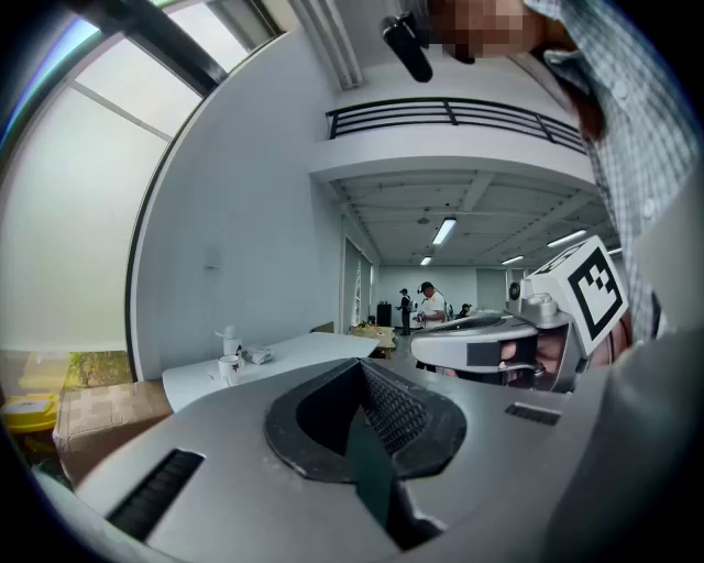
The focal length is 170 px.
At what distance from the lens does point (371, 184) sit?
84.69 inches

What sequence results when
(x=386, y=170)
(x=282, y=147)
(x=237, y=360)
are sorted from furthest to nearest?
1. (x=386, y=170)
2. (x=282, y=147)
3. (x=237, y=360)

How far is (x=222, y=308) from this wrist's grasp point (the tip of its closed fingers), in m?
0.98

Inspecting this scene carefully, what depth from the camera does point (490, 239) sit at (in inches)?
129.29

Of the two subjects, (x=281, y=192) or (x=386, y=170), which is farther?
(x=386, y=170)

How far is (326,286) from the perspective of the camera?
6.700 feet

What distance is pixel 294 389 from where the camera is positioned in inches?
2.66

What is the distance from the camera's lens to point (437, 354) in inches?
4.64

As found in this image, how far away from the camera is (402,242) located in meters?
4.17

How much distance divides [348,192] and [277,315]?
6.787 ft

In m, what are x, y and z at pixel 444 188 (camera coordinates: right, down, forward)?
(1.306, -1.327, 2.034)

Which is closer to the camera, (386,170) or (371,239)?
(386,170)

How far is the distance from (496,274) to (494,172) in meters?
4.06

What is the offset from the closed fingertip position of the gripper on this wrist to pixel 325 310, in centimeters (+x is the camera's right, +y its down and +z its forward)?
(-36.1, 31.4, 187.5)

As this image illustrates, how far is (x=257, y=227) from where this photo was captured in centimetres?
100.6

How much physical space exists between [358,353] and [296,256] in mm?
994

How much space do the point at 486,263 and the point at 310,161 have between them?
17.142ft

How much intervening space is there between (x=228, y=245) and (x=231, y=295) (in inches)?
11.12

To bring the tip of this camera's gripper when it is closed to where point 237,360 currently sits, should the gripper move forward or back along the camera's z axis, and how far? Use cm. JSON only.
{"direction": "forward", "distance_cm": 37.9}

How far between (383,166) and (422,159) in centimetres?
38.9

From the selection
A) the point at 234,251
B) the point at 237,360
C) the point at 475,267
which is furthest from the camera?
the point at 475,267

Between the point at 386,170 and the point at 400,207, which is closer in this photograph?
the point at 386,170

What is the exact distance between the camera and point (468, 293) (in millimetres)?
4338

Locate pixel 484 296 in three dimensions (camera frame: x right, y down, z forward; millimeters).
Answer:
(3882, 469, 4189)

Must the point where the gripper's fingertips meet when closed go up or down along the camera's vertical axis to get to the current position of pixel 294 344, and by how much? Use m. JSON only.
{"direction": "down", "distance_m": 0.368}

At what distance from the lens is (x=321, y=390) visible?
0.07m

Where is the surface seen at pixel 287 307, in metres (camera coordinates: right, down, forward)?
(-0.549, 0.222, 1.309)
